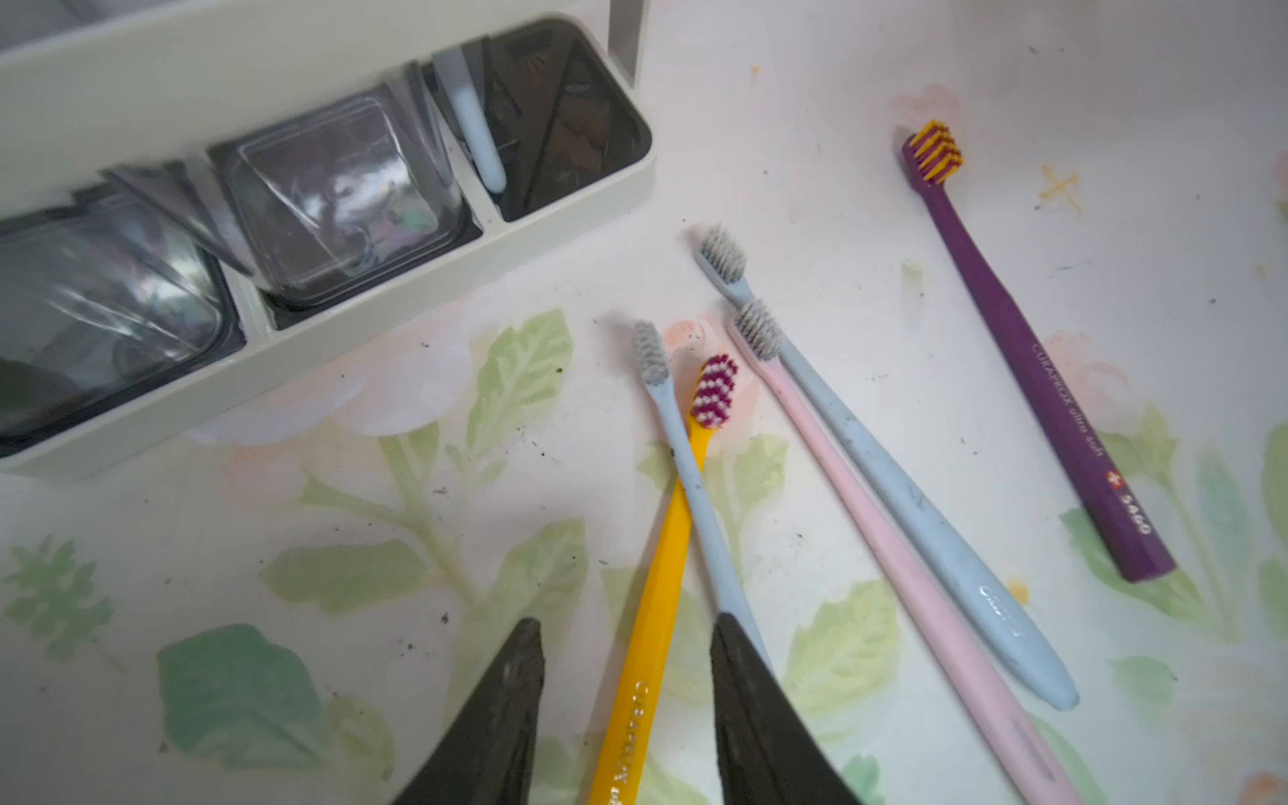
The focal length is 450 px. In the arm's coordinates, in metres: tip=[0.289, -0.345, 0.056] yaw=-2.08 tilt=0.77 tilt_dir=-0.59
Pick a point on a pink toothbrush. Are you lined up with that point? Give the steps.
Pink toothbrush: at (1022, 750)
Going straight down, the gripper lands at: (618, 611)
Gap right in the image ≈ 0.125 m
Gap up in the image ≈ -0.039 m
Image right, in the arm's axes = (cos(yaw), sin(yaw)) = (cos(-2.08), sin(-2.08)) = (-0.487, -0.873)
Image up, in the arm's axes = (-sin(yaw), cos(yaw)) = (0.873, -0.487)
Move = gap right × image right + gap up × image up = 0.125 × (-0.487, -0.873) + (-0.039) × (0.873, -0.487) = (-0.095, -0.090) m
Target = tip + move = (0.289, -0.345) + (-0.095, -0.090) = (0.194, -0.435) m
Length of the move = √((-0.095)² + (-0.090)²) = 0.131 m
Lined up (within 0.02 m)? 0.131 ≥ 0.02, so no
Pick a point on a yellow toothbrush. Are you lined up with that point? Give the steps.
Yellow toothbrush: at (718, 370)
Going straight down, the gripper lands at: (618, 611)
Gap right in the image ≈ 0.034 m
Gap up in the image ≈ 0.073 m
Image right, in the arm's axes = (cos(yaw), sin(yaw)) = (cos(-2.08), sin(-2.08)) = (-0.487, -0.873)
Image up, in the arm's axes = (-sin(yaw), cos(yaw)) = (0.873, -0.487)
Move = gap right × image right + gap up × image up = 0.034 × (-0.487, -0.873) + 0.073 × (0.873, -0.487) = (0.047, -0.065) m
Target = tip + move = (0.289, -0.345) + (0.047, -0.065) = (0.336, -0.410) m
Length of the move = √(0.047² + (-0.065)²) = 0.080 m
Lined up (within 0.02 m)? 0.080 ≥ 0.02, so no
